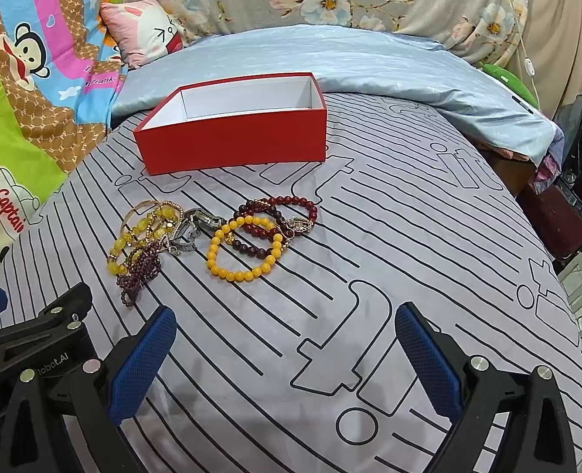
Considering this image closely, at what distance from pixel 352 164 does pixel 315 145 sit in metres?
0.050

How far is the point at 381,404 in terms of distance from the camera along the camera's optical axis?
0.139 metres

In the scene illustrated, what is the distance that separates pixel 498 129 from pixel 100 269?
75.5cm

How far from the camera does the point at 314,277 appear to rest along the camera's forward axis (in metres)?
0.208

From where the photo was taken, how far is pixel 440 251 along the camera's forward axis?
0.216 meters

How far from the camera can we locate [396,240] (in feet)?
0.745

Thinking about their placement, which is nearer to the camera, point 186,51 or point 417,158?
point 417,158

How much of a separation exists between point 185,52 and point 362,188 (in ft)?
3.285

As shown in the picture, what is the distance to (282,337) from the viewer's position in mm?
176

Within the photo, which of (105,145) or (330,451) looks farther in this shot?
(105,145)

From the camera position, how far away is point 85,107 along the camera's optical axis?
444 millimetres

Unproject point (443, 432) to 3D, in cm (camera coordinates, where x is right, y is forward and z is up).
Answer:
(9.9, 12.0, -12.7)

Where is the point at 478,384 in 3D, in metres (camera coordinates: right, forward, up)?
(0.053, 0.054, -0.042)

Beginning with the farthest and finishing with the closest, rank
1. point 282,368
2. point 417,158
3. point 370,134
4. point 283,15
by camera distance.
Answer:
point 283,15
point 370,134
point 417,158
point 282,368

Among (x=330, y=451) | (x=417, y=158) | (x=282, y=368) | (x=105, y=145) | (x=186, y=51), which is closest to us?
(x=330, y=451)

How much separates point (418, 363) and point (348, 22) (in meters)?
1.359

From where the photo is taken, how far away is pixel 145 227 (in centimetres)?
25.0

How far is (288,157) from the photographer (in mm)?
305

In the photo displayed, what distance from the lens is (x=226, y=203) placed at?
0.270 m

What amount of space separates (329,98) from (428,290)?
0.401 metres

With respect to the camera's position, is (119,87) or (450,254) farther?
(119,87)

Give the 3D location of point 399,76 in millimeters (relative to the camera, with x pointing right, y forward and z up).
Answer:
(245, 496, 358)

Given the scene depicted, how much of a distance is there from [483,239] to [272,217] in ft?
0.703
